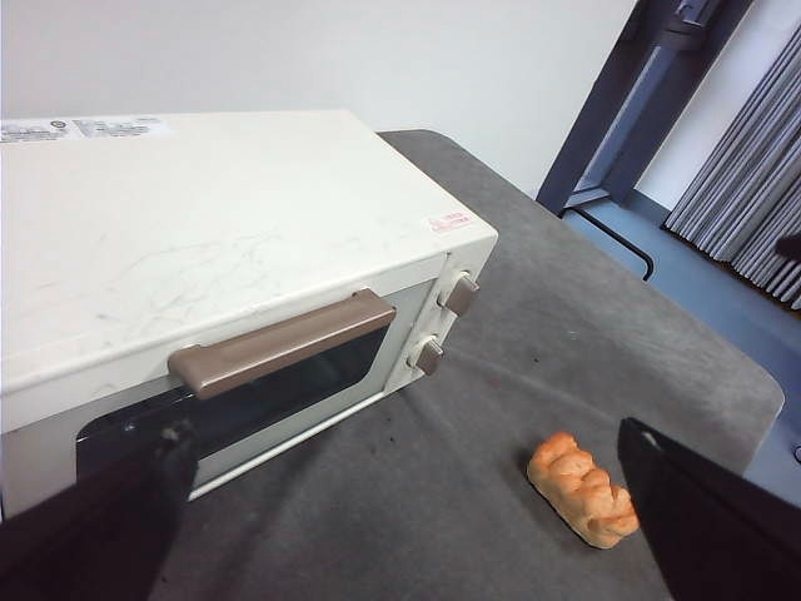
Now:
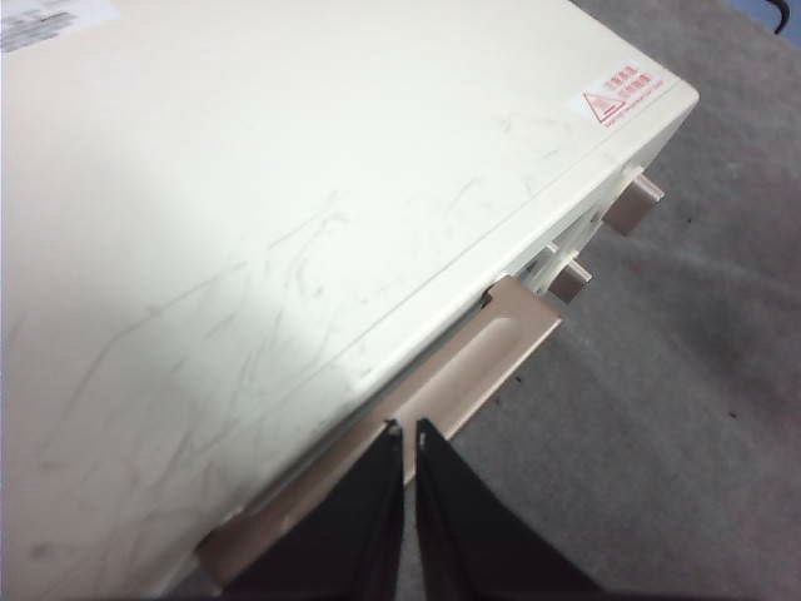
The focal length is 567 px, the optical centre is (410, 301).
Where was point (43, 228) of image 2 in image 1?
[121, 207]
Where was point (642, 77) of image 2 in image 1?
[465, 218]
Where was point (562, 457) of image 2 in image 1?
[417, 494]
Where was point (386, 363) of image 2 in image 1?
[290, 294]
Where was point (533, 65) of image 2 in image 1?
[403, 201]
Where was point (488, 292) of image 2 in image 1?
[356, 292]
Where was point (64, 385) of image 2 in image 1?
[122, 264]
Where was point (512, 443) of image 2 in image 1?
[379, 479]
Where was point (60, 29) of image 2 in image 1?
[140, 133]
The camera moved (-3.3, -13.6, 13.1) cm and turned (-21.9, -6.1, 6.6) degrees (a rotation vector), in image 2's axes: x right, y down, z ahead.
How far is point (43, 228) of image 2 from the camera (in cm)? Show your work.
Same point in image 1: (121, 207)
Lens distortion: small
Corrected for the turn = (121, 207) rotated by (21.9, 6.1, -6.6) degrees = (138, 5)
Disparity in y = 5 − 228 = -223 px
Pixels from centre = 5 − 301 = -296 px
Depth = (focal length × move down − pixels from centre × move ahead) / disparity = (567 × (-13.6) − (-296) × 13.1) / (-223) = (-7711.2 − (-3877.6)) / (-223) = -3833.6 / (-223) = 17.2 cm
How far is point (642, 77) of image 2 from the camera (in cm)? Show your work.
Same point in image 1: (465, 218)
Lens distortion: small
Corrected for the turn = (465, 218) rotated by (21.9, 6.1, -6.6) degrees = (515, -44)
Disparity in x = 515 − 642 = -127 px
Pixels from centre = 515 − 410 = 105 px
Depth = (focal length × move right − pixels from centre × move ahead) / disparity = (567 × (-3.3) − 105 × 13.1) / (-127) = (-1871.1 − 1375.5) / (-127) = -3246.6 / (-127) = 25.6 cm
